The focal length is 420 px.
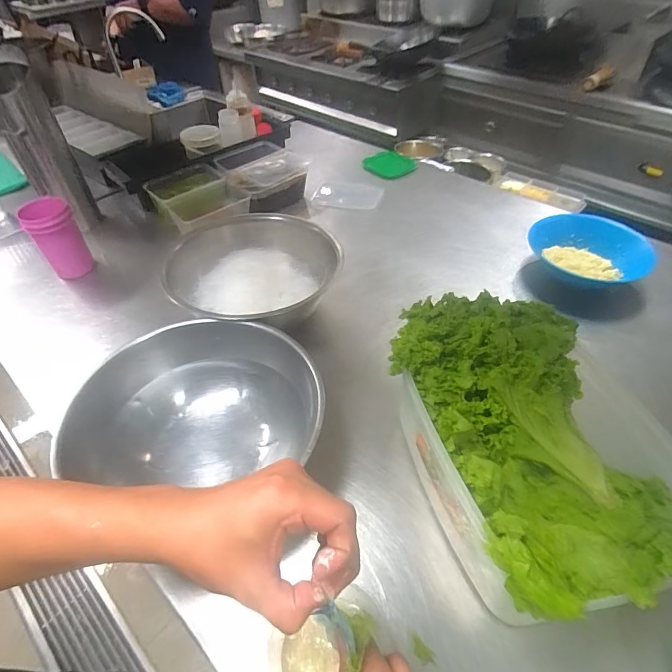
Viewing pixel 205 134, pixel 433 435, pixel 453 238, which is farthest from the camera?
pixel 205 134

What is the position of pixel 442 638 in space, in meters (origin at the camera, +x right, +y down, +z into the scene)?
(0.112, 0.318, 0.445)

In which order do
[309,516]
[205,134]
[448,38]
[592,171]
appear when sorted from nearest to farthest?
[309,516] < [205,134] < [592,171] < [448,38]

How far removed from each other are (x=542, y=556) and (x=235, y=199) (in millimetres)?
891

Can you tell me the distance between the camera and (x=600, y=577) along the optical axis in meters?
0.36

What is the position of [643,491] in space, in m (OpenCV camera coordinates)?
(0.330, 0.166, 0.453)

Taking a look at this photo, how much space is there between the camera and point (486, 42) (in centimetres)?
211.5

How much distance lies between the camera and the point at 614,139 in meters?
1.69

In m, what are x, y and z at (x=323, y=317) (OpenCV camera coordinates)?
(-0.024, -0.034, 0.791)

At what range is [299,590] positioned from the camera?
0.804 ft

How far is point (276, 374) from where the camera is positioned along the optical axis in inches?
25.07

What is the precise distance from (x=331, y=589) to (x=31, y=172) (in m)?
1.15

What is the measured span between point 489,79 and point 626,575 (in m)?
2.05

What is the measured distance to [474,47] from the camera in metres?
2.12

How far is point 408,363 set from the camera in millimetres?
497

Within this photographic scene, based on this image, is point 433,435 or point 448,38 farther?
point 448,38

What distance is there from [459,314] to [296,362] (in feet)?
0.78

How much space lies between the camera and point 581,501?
1.430ft

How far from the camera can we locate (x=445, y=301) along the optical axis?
55.7cm

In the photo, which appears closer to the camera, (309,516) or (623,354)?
(309,516)

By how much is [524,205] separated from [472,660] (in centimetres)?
94.4

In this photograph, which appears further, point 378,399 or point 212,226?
point 212,226

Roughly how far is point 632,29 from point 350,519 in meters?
2.53
